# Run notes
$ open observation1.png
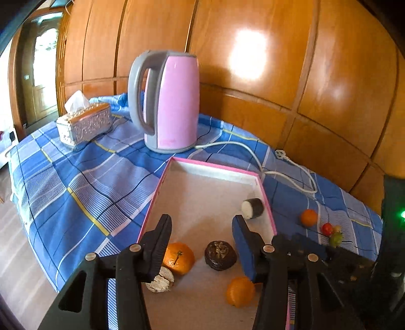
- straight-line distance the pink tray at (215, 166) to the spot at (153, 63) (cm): 24.0
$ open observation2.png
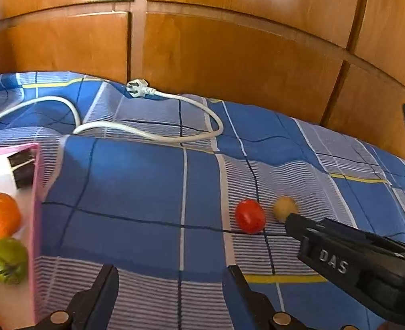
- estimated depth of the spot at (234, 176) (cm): 25.4
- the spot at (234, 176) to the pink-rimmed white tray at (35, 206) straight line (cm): 18.8
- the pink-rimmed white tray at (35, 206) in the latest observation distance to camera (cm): 15.0
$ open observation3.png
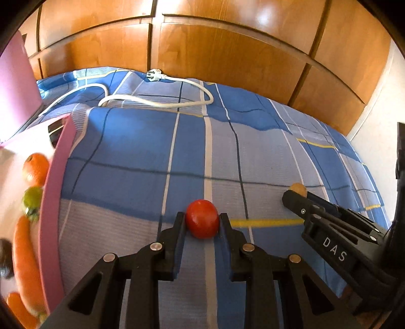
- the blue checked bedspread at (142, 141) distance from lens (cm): 16.3
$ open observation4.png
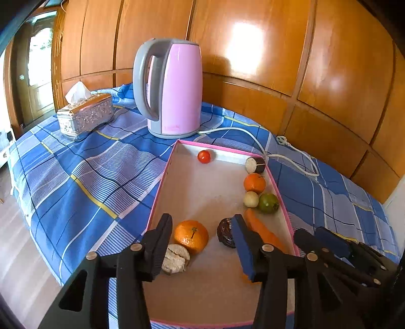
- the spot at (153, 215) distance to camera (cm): 17.1
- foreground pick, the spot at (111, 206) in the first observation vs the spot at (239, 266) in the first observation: spot at (239, 266) in the first observation
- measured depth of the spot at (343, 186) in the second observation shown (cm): 30.2
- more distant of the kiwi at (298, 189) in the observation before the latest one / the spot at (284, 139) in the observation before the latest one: spot at (284, 139) in the observation before the latest one
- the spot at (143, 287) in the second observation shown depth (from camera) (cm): 14.9
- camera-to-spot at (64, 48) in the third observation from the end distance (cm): 33.5
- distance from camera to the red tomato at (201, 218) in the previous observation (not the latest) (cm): 10.8
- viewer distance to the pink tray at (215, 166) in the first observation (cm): 30.8
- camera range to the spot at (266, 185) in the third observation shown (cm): 16.4
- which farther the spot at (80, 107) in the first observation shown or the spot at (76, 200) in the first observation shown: spot at (80, 107) in the first observation shown
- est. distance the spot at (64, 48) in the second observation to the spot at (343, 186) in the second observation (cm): 47.6
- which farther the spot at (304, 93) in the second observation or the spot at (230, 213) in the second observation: spot at (304, 93) in the second observation
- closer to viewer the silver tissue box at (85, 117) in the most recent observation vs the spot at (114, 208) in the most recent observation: spot at (114, 208) in the most recent observation
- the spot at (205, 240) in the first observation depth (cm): 20.8
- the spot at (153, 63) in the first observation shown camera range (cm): 22.7
